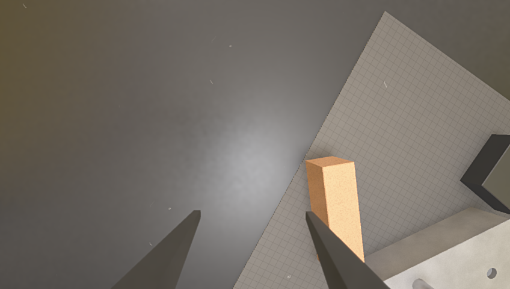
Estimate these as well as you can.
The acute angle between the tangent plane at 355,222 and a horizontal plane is 0°.
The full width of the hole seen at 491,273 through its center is 1.3 cm.
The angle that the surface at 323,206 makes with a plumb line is 1°.
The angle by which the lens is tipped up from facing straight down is 9°.
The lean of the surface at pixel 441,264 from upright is 90°.
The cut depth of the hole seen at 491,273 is 0.5 cm.
